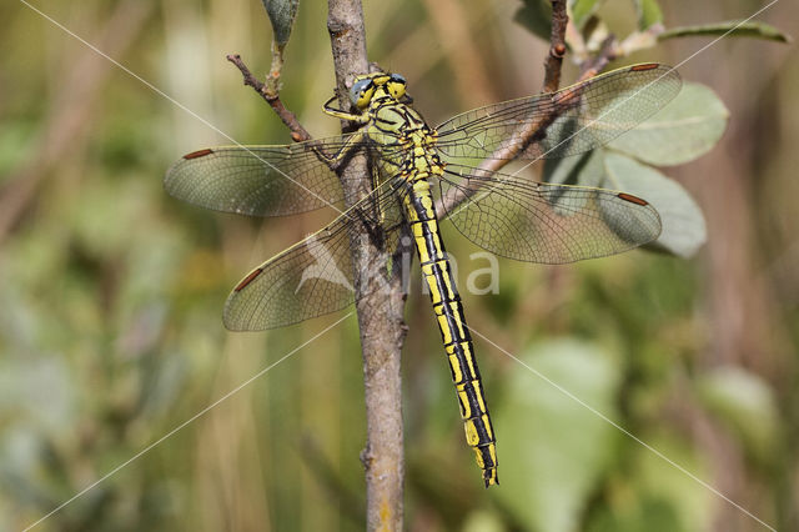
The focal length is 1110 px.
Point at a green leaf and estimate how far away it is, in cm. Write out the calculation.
Position in the image: (729, 31)
Edge pixels: (658, 35), (789, 35)
Apparent size = 789 - 658 = 131 px
Actual size ≈ 1.7 cm
Depth = focal length * actual size / apparent size = 1110 * 1.7 / 131 = 14.4 cm
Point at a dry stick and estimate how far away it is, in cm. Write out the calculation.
Position in the image: (366, 285)
Edge pixels: (328, 4), (400, 528)
Apparent size = sqrt((400 - 328)^2 + (528 - 4)^2) = 529 px
Actual size ≈ 6.0 cm
Depth = focal length * actual size / apparent size = 1110 * 6.0 / 529 = 12.6 cm
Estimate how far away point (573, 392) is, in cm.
17.9
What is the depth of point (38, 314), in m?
0.201
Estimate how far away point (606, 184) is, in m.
0.154
